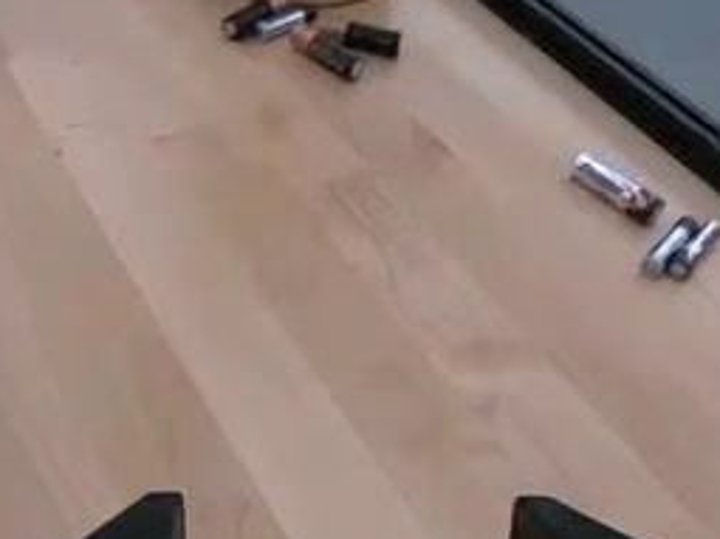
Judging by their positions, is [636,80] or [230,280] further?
[636,80]

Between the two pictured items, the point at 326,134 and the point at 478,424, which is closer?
the point at 478,424

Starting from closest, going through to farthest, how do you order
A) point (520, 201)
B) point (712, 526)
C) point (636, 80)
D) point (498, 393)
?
point (712, 526) < point (498, 393) < point (520, 201) < point (636, 80)

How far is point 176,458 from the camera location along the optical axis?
12.90 inches

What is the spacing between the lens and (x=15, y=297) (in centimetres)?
37.5

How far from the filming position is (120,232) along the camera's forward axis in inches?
16.30

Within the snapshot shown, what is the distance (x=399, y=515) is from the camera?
1.066ft

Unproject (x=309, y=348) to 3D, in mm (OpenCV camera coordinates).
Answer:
(-22, 33, 378)

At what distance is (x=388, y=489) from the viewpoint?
332 mm

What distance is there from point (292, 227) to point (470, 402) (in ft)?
0.402

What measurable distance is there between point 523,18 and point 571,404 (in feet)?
0.991

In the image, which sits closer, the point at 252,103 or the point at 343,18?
the point at 252,103

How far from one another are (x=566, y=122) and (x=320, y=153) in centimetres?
14.5

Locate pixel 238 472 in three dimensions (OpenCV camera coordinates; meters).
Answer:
(-0.045, 0.074, 0.328)

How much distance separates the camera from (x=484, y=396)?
372 millimetres

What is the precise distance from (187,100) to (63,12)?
116mm

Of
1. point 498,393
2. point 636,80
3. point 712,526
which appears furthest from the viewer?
point 636,80

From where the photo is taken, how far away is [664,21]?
99.74 inches

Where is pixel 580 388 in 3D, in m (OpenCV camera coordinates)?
(0.090, 0.050, 0.384)

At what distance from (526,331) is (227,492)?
0.154 meters

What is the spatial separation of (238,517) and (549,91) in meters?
0.338

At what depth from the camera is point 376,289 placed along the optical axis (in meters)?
0.410

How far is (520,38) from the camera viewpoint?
59.4 cm
